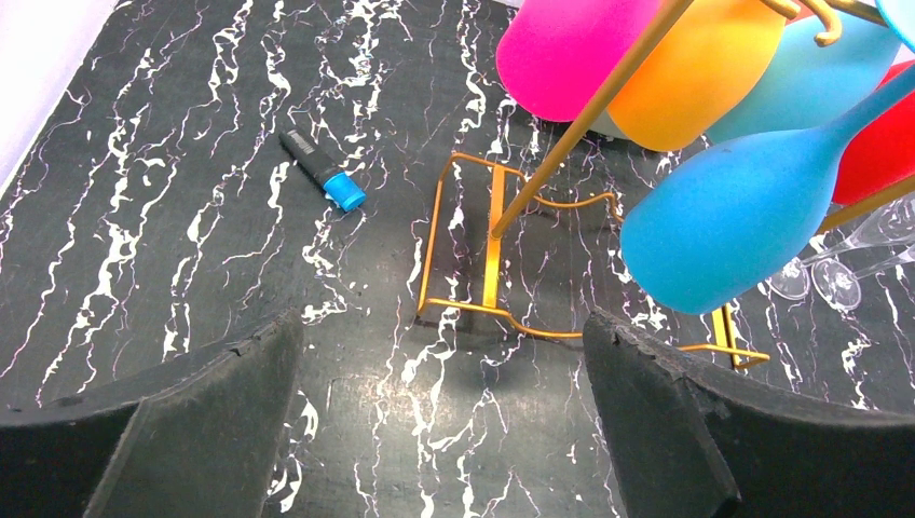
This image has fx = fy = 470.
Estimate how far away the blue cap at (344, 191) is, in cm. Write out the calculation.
True span ~ 3.7 cm
Edges: (331, 178), (358, 206)
Span in pixels = sqrt((358 - 331)**2 + (206 - 178)**2) = 39 px
Distance from the camera = focal length * true span / span in pixels = 470 * 3.7 / 39 = 44.6 cm
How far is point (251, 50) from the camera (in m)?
0.500
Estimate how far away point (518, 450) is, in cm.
39.7
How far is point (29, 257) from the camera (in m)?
0.365
